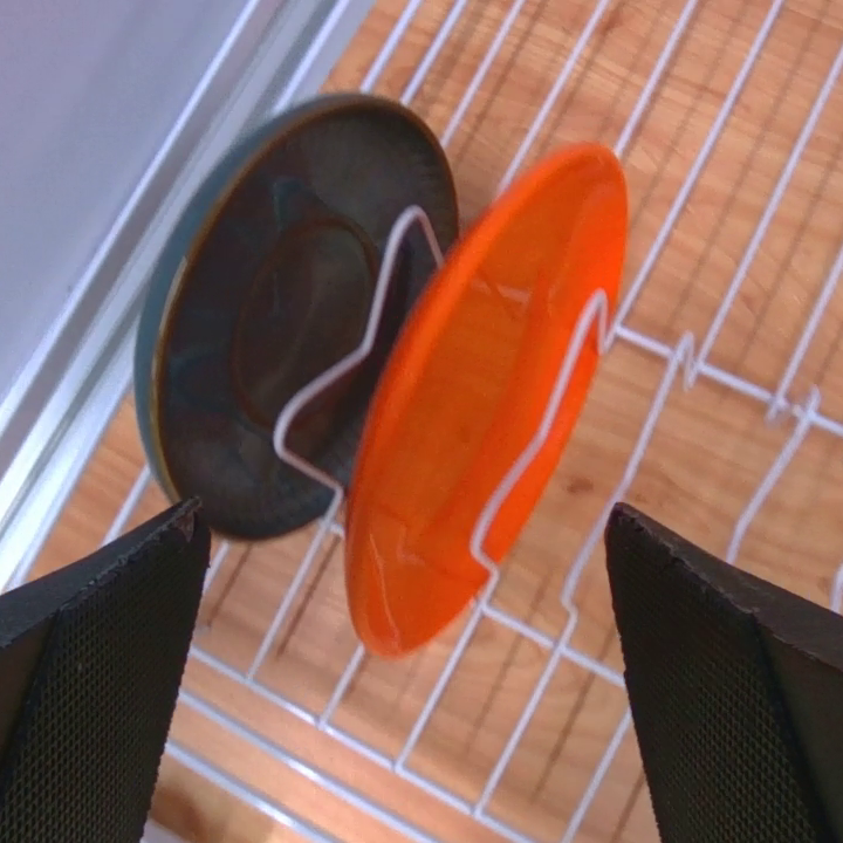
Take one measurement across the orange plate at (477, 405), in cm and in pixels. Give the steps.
Actual span ≈ 13.1 cm
Opposite edges: (370, 650), (592, 142)
Span in the image = √((592 - 370)² + (650 - 142)²) = 554 px
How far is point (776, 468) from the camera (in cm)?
28.1
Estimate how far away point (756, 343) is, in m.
0.29
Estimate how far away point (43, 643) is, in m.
0.08
